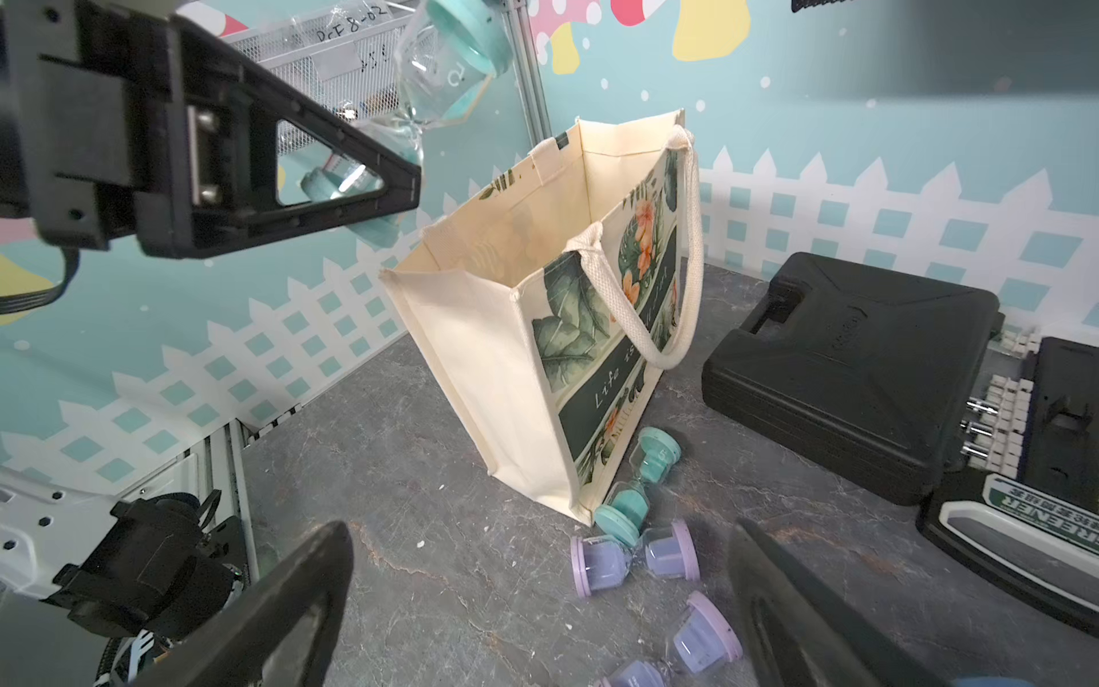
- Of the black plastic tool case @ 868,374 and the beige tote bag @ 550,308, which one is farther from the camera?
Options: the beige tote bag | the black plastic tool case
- the black plastic tool case
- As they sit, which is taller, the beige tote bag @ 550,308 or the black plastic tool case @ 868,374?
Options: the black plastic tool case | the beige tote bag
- the beige tote bag
